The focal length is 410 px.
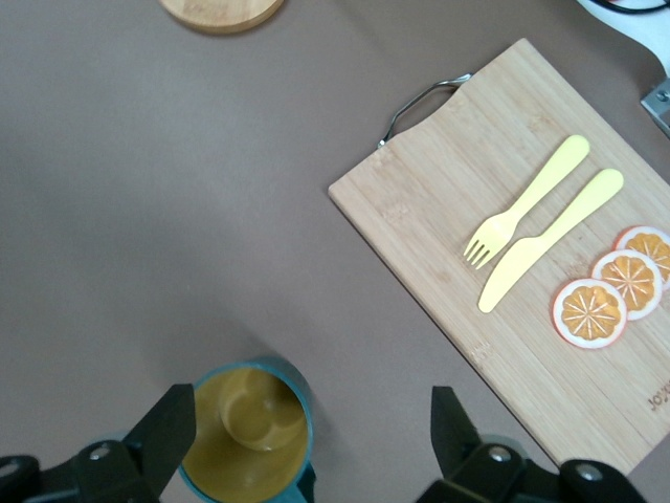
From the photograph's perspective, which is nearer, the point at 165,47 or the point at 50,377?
the point at 50,377

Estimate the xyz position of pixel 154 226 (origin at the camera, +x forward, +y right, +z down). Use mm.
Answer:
(354, -161, -26)

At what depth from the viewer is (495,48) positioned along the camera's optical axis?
395mm

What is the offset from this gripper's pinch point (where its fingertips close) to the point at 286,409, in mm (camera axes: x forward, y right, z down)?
(165, -32, 62)

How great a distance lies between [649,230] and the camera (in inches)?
13.68

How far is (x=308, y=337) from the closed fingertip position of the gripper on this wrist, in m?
0.177

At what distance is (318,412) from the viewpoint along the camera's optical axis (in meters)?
0.330

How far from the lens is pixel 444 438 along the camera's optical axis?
0.434 ft

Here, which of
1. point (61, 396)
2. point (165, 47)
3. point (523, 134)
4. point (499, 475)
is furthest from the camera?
point (165, 47)

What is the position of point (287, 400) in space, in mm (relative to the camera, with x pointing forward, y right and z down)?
(330, -42, 118)

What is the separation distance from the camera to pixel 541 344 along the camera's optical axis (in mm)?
331

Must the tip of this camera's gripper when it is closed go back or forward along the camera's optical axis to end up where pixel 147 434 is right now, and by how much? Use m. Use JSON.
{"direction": "back", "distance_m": 0.048}

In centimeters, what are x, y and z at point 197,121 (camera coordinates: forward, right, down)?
(37.3, -13.0, -12.5)

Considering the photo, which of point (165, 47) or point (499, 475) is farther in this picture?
point (165, 47)

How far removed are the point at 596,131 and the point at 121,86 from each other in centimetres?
44.0

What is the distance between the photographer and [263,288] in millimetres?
347

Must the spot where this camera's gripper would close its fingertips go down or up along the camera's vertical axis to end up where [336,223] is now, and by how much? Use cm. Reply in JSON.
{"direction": "up", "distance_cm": 9.1}

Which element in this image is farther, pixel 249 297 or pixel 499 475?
pixel 249 297

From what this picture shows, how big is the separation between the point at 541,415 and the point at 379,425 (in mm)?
130

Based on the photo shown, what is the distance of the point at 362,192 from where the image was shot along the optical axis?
348 millimetres

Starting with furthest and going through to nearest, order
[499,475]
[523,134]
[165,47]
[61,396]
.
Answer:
[165,47] > [523,134] > [61,396] > [499,475]

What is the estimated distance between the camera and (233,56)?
15.20 inches

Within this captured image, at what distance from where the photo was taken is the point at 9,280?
13.47 inches

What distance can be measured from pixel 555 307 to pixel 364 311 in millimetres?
157

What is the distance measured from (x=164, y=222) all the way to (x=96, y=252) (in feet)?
0.206

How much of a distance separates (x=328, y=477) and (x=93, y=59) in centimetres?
43.1

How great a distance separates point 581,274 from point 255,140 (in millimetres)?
308
